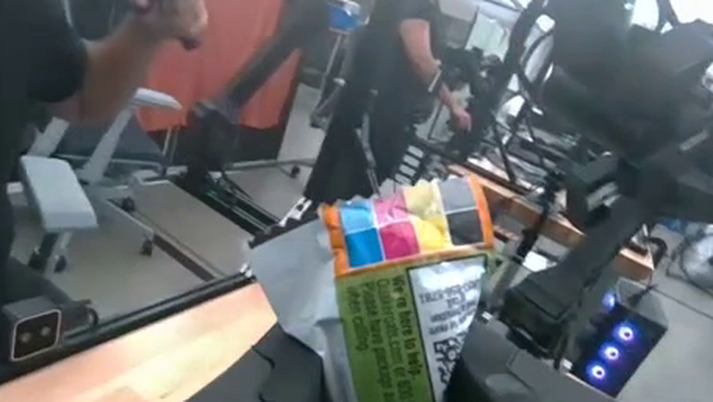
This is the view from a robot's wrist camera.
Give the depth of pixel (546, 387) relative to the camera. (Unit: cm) It's roughly 6.4 cm from the lens.
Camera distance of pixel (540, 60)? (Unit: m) Roughly 0.428 m.
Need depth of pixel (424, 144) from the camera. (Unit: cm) About 227.1 cm from the camera.
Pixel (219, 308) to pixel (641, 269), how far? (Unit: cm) Best guess: 157.3 cm.
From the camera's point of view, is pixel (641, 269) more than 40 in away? yes
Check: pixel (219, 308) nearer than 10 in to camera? no
